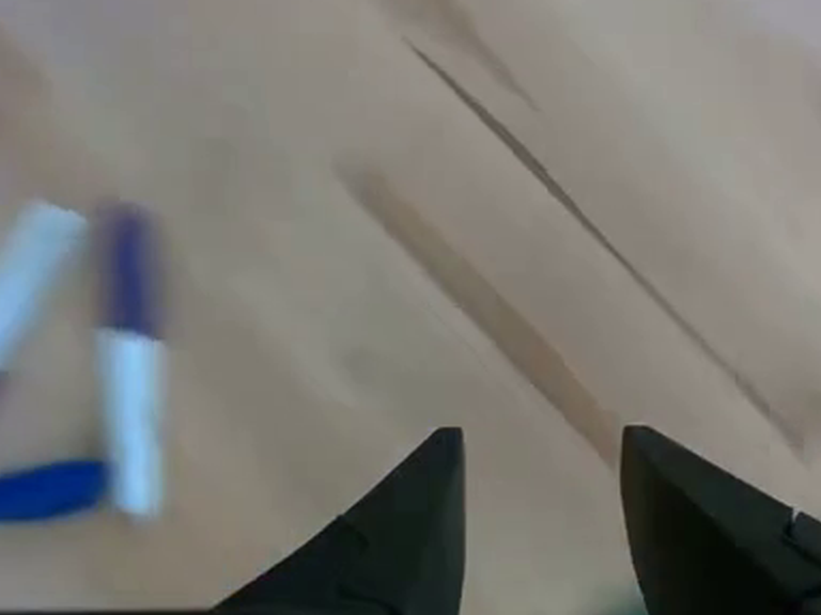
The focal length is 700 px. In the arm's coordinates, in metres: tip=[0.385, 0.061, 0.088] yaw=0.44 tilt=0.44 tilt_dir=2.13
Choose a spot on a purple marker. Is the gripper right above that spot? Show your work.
Purple marker: at (48, 233)
Going straight down, the gripper lands at: (548, 435)
Gap right in the image ≈ -0.146 m
Gap up in the image ≈ 0.060 m
Image right, in the arm's axes = (cos(yaw), sin(yaw)) = (cos(0.44), sin(0.44)) = (0.905, 0.426)
Image up, in the arm's axes = (-sin(yaw), cos(yaw)) = (-0.426, 0.905)
Move = gap right · image right + gap up · image up = -0.146 · (0.905, 0.426) + 0.060 · (-0.426, 0.905) = (-0.158, -0.008) m
Goal = tip + move = (0.385, 0.061) + (-0.158, -0.008) = (0.227, 0.053) m
Length of the move = √((-0.158)² + (-0.008)²) = 0.158 m
Lined up (within 0.02 m)? 0.158 ≥ 0.02, so no
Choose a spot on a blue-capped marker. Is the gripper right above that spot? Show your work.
Blue-capped marker: at (127, 338)
Going straight down, the gripper lands at: (548, 435)
Gap right in the image ≈ -0.119 m
Gap up in the image ≈ 0.028 m
Image right, in the arm's axes = (cos(yaw), sin(yaw)) = (cos(0.44), sin(0.44)) = (0.905, 0.426)
Image up, in the arm's axes = (-sin(yaw), cos(yaw)) = (-0.426, 0.905)
Move = gap right · image right + gap up · image up = -0.119 · (0.905, 0.426) + 0.028 · (-0.426, 0.905) = (-0.120, -0.025) m
Goal = tip + move = (0.385, 0.061) + (-0.120, -0.025) = (0.265, 0.036) m
Length of the move = √((-0.120)² + (-0.025)²) = 0.123 m
Lined up (within 0.02 m)? 0.123 ≥ 0.02, so no
